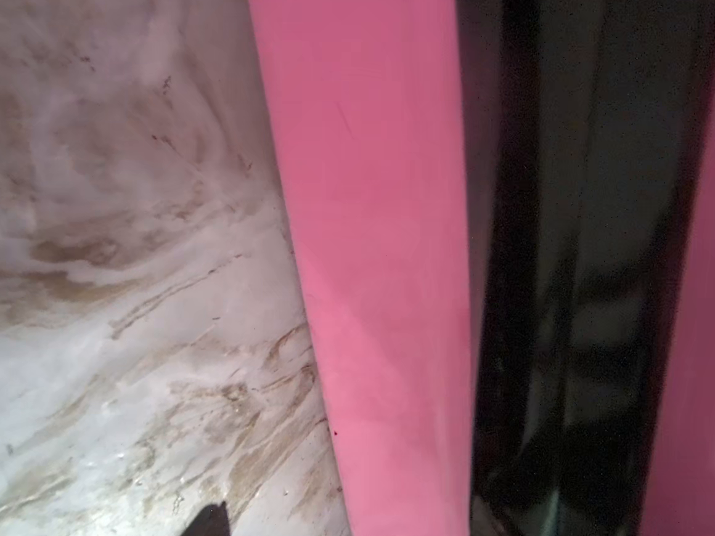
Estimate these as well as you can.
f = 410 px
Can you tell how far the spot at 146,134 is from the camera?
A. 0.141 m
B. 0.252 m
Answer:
A
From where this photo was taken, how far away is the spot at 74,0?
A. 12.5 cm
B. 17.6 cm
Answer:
A
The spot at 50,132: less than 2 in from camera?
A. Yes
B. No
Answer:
B
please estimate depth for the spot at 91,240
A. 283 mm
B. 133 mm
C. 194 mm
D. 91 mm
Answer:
B
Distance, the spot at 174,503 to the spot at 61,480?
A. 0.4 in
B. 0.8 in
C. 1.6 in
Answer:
C
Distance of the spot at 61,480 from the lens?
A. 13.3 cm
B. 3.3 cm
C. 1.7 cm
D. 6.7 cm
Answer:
A
